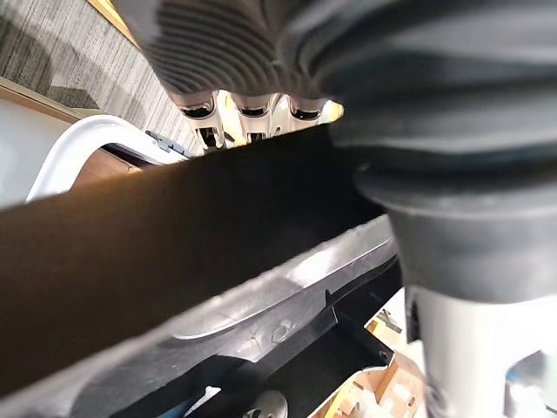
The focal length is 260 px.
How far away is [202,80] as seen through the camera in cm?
8.8

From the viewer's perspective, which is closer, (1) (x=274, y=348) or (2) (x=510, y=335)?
(2) (x=510, y=335)

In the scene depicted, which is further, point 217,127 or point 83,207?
point 217,127

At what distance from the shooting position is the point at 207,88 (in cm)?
9.3

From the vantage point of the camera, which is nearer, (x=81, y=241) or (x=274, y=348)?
(x=81, y=241)

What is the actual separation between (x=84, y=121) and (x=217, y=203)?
0.29m

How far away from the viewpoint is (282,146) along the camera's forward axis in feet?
0.31

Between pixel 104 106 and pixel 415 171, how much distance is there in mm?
951

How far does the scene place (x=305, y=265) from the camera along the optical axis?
0.07 meters

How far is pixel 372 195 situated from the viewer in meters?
0.06

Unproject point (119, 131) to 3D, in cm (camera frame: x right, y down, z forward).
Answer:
(-19.5, -10.2, 30.7)

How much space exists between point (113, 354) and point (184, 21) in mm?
75

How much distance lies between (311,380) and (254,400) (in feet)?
0.11

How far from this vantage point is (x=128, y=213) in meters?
0.07

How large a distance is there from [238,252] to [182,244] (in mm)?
15

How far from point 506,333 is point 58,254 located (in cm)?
10.4

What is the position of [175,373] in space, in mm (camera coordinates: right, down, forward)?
(-43, 60, 102)

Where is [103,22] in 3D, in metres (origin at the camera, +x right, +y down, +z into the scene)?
(-0.461, -0.495, 0.654)

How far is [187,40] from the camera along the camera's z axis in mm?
70

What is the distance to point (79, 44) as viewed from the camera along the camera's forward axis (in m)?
0.63

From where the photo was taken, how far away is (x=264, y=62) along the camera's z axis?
0.243 ft

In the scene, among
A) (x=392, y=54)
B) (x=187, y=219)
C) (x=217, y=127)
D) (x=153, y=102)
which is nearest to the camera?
(x=392, y=54)

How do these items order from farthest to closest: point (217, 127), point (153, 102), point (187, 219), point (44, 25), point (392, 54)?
point (153, 102)
point (44, 25)
point (217, 127)
point (187, 219)
point (392, 54)
